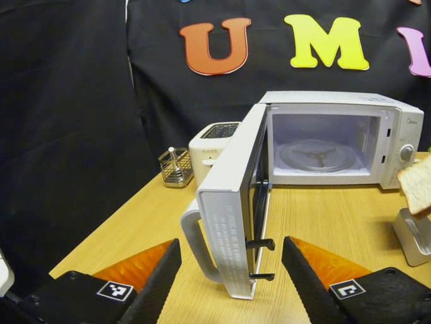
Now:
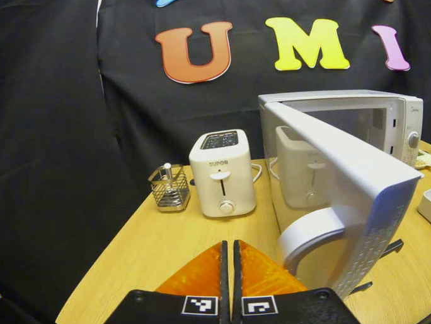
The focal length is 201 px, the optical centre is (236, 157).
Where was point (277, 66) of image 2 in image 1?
[293, 63]
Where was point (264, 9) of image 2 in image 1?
[283, 6]
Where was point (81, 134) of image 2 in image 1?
[110, 115]
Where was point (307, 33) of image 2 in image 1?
[327, 31]
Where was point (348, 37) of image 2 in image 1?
[371, 38]
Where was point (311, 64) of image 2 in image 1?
[328, 63]
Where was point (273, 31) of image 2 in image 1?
[291, 29]
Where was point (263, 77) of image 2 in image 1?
[279, 73]
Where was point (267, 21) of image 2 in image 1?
[286, 18]
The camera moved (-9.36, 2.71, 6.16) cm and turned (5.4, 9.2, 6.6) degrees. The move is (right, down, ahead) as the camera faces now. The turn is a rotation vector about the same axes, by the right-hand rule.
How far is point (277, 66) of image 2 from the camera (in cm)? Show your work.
Match in image 1: (293, 63)
Lens distortion: too large to triangulate
Depth by eye ≈ 67.6 cm
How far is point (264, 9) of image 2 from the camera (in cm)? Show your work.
Match in image 1: (283, 6)
Lens distortion: too large to triangulate
Depth by eye ≈ 59.2 cm
